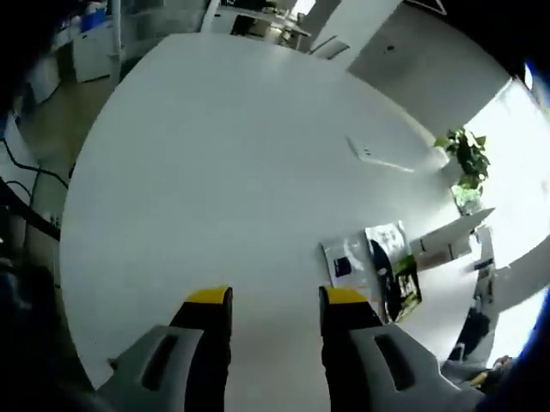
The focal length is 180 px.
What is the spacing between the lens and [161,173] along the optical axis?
0.478 ft

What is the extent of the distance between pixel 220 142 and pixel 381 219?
0.23 m

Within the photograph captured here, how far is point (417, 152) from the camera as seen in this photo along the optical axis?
0.51 meters

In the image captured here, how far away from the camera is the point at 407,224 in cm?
26.1

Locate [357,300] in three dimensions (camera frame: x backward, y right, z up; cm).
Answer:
(-8.2, 4.3, -5.1)

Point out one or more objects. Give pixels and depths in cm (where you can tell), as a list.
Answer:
- potted plant [467,162]
- packets [375,266]: 19.3 cm
- white desk [214,190]: 16.1 cm

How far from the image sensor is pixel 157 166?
0.15 meters

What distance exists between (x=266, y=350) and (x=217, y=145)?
205mm

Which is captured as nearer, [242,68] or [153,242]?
[153,242]

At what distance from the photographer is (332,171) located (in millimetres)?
234

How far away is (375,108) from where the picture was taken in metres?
0.50

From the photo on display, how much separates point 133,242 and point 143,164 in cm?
7.8

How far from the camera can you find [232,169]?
0.18 m

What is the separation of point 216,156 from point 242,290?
0.430 ft

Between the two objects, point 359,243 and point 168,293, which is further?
point 359,243

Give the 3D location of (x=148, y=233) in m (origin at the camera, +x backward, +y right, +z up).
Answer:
(-0.121, -0.107, -0.022)

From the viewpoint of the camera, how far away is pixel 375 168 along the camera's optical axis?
0.29 m

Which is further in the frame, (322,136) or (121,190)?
(322,136)
